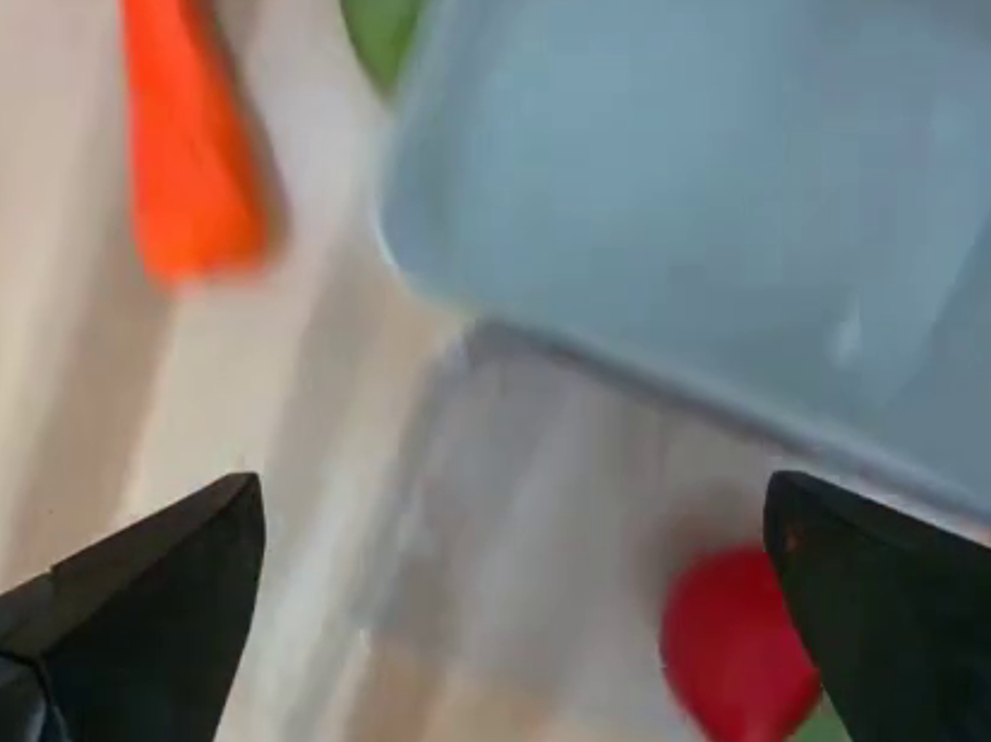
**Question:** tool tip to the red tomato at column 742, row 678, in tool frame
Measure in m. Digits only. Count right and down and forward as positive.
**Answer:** [0.077, 0.104, 0.087]

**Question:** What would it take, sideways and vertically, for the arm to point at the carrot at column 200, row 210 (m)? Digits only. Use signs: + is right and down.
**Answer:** [-0.079, -0.026]

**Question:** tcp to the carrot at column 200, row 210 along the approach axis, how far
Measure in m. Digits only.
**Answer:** 0.122

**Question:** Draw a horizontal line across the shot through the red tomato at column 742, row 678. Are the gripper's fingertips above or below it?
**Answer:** above

